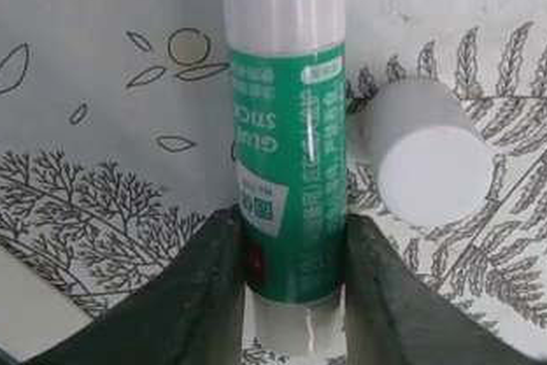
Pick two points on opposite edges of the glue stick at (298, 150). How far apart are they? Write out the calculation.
Physical size ≈ 1.8 cm
Edge pixels: (236, 154), (344, 148)
Size in pixels = √((344 - 236)² + (154 - 148)²) = 108 px
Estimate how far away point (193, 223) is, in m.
0.150
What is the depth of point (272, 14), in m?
0.114
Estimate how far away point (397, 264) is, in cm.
11.4
